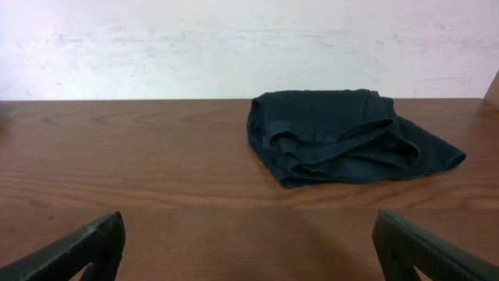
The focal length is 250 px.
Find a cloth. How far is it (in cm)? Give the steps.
Pixel: (330, 136)
Edge pixels: (249, 141), (424, 130)
Size in the image = sqrt((424 - 249)^2 + (141 - 130)^2) = 175 px
Actual size ≈ 28.6 cm
Depth = focal length * actual size / size in the image = 250 * 28.6 / 175 = 40.9 cm
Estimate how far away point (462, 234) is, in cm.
28.1
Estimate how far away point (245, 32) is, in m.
0.537
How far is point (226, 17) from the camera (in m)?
0.523
